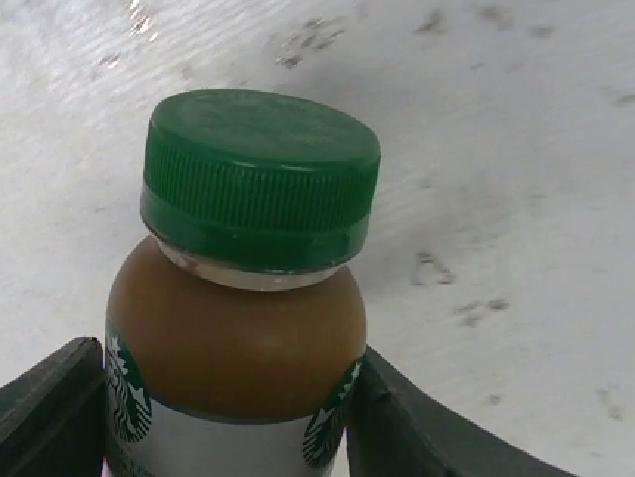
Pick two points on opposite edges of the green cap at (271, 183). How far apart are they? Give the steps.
True size ≈ 3.6 cm
Edge pixels: (146, 162), (371, 200)
Size in pixels = √((371 − 146)² + (200 − 162)²) = 228 px
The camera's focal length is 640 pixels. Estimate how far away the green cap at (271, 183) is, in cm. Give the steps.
Depth = focal length × true size / size in pixels = 640 × 3.6 / 228 = 10.1 cm
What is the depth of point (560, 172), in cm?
18.7
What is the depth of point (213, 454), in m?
0.11
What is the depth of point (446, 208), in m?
0.19
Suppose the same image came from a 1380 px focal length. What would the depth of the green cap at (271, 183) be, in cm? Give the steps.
Depth = focal length × true size / size in pixels = 1380 × 3.6 / 228 = 21.8 cm
